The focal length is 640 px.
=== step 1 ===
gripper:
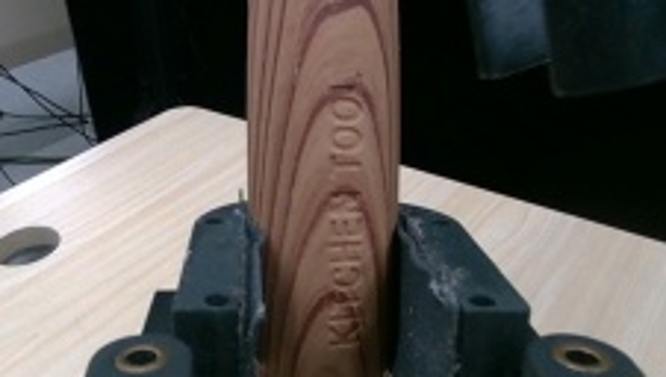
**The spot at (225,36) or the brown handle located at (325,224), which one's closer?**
the brown handle located at (325,224)

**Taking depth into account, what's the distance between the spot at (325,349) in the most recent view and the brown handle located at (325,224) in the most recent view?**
0.018m

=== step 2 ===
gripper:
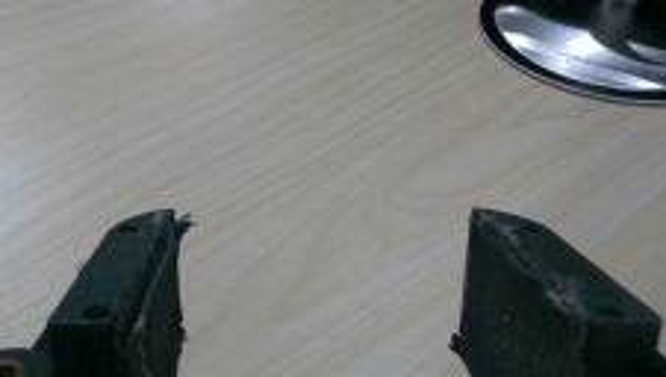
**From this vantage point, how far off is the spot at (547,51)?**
0.353m

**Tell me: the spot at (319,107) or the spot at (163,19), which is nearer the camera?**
the spot at (319,107)

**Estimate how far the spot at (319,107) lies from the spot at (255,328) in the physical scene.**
0.134m

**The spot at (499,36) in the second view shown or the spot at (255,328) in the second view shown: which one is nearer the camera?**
the spot at (255,328) in the second view shown

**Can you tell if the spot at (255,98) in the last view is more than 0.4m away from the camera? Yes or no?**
no

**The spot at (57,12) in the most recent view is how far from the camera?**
0.390m

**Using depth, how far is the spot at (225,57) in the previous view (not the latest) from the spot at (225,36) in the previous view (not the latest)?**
0.043m

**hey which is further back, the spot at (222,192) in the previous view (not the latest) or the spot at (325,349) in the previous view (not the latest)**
the spot at (222,192) in the previous view (not the latest)

